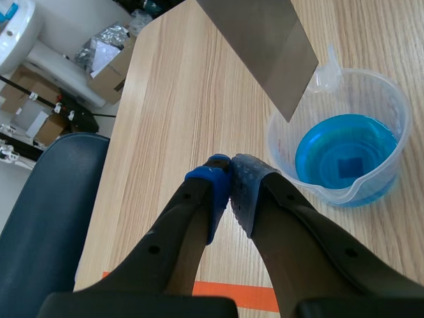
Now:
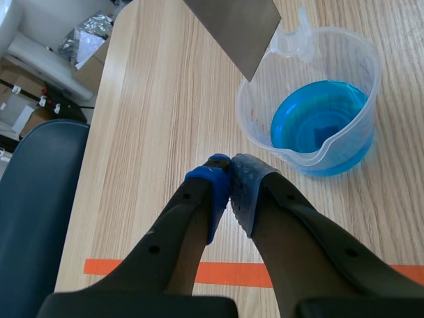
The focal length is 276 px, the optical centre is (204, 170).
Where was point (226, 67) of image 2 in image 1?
[249, 91]
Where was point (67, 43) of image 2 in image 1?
[83, 52]
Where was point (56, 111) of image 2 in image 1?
[70, 118]
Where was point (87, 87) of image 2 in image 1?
[101, 95]
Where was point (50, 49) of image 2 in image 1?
[67, 58]
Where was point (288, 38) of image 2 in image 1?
[316, 73]
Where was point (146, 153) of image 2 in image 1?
[167, 170]
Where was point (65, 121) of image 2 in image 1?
[86, 134]
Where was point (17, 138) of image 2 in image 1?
[31, 143]
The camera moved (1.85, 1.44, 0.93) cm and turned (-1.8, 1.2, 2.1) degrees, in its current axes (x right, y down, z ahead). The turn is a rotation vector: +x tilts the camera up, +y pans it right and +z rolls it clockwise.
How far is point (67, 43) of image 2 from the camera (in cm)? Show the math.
Same point in image 1: (83, 52)
Lens distortion: small
Corrected for the turn = (83, 52) rotated by (1.8, -1.2, -2.1) degrees = (70, 45)
Shift in x = 70 − 67 = 3 px, too small to triangulate
Estimated depth ≈ 203.4 cm
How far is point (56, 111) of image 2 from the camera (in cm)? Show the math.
Same point in image 1: (70, 118)
Lens distortion: small
Corrected for the turn = (70, 118) rotated by (1.8, -1.2, -2.1) degrees = (60, 114)
Shift in x = 60 − 56 = 4 px, too small to triangulate
Estimated depth ≈ 169.7 cm
